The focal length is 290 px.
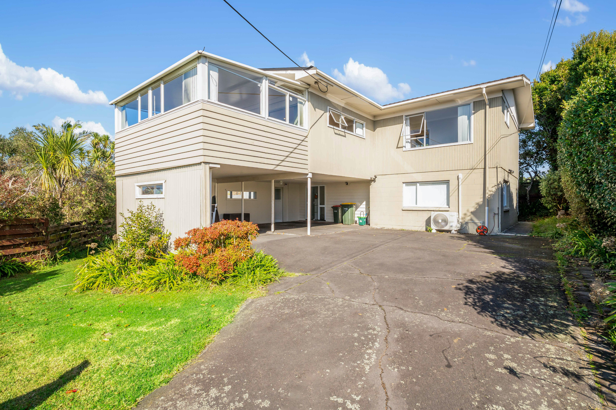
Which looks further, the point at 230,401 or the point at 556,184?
the point at 556,184

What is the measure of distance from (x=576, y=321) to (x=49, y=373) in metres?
5.87

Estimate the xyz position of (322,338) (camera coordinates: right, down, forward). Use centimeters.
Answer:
(17, 158, 346)

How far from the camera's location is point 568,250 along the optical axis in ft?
22.8

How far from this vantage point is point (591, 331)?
330 centimetres

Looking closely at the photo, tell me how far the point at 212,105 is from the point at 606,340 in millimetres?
8277

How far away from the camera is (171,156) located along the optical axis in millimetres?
8367

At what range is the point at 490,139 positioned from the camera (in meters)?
11.4

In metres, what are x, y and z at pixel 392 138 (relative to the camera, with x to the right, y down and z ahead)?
(4.02, -3.20, 13.99)

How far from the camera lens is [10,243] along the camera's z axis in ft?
23.5

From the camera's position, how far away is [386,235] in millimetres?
11484

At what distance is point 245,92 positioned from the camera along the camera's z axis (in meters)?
8.93

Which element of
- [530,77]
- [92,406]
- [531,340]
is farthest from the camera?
[530,77]

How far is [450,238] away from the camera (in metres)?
10.5

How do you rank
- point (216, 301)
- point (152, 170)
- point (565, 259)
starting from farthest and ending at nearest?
point (152, 170) > point (565, 259) > point (216, 301)

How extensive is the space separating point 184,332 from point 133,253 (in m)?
3.65

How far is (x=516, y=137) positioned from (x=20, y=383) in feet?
66.3

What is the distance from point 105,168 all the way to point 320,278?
1455 cm

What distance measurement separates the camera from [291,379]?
107 inches

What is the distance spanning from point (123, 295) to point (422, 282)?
556 centimetres

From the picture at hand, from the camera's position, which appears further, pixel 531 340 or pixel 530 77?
pixel 530 77

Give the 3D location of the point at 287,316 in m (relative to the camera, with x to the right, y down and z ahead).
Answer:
(-0.29, 1.59, 4.18)

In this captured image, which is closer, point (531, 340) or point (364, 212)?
point (531, 340)
